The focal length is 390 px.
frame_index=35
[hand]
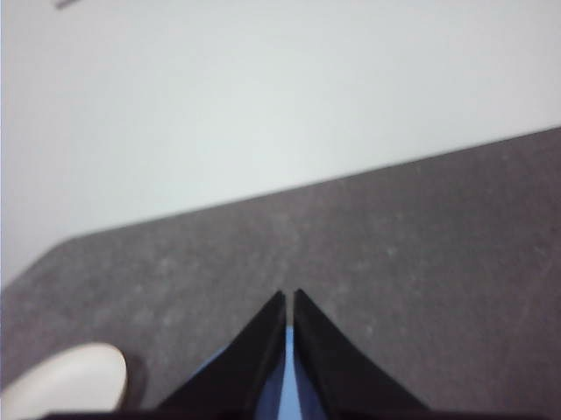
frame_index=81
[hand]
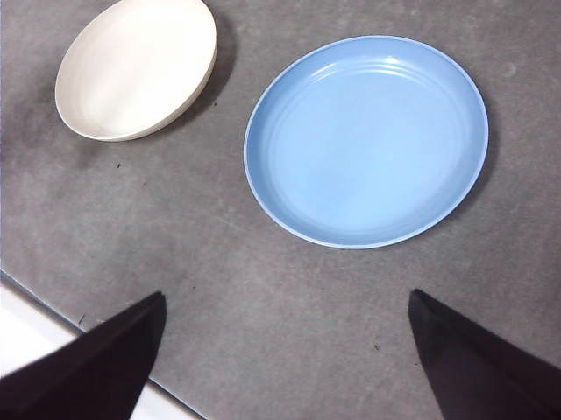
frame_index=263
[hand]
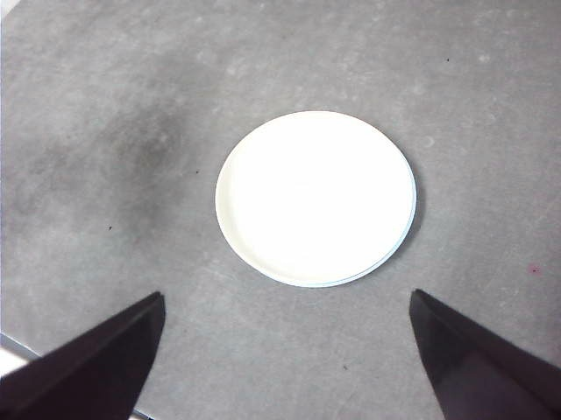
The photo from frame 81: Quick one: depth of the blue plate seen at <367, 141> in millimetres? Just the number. 349
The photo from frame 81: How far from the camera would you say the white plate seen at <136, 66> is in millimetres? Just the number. 460
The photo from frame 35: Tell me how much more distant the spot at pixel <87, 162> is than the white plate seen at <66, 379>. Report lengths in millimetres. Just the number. 361
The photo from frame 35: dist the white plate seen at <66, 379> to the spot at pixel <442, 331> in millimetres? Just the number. 470
